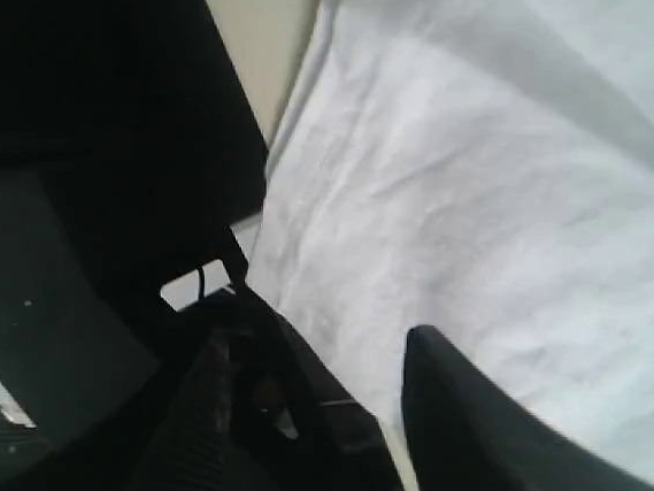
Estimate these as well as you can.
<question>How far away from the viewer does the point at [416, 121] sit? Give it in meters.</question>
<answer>0.162</answer>
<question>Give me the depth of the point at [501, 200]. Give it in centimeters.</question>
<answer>16.4</answer>
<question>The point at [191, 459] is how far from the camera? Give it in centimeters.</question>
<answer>9.1</answer>
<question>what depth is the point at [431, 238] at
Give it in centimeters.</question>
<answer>17.5</answer>
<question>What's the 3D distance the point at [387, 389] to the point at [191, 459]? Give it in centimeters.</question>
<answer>12.2</answer>
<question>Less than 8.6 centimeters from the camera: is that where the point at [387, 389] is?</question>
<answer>no</answer>
